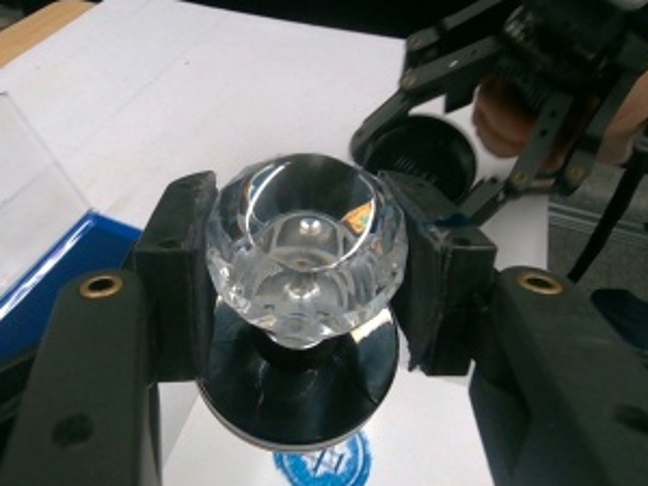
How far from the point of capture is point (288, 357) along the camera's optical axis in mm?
103

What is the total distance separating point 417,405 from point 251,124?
10.11 inches

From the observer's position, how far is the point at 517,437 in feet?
0.23

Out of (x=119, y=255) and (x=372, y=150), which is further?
(x=119, y=255)

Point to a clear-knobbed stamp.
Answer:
(305, 251)

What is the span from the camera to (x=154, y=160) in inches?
13.63

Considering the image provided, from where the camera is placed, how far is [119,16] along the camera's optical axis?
508 millimetres

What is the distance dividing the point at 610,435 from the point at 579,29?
0.683 ft

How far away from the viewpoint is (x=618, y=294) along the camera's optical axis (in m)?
0.38

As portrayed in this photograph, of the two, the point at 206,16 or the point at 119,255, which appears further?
the point at 206,16

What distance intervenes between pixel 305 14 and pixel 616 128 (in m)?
0.56

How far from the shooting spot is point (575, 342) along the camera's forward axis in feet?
0.22

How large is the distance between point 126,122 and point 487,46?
281 mm

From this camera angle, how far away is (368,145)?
23.8 centimetres

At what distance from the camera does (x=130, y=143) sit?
35.9 cm

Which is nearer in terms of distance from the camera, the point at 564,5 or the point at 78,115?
the point at 564,5

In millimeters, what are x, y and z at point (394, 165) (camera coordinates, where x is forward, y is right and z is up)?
(230, 33, 37)

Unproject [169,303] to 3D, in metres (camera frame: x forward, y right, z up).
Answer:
(0.078, -0.027, -0.010)
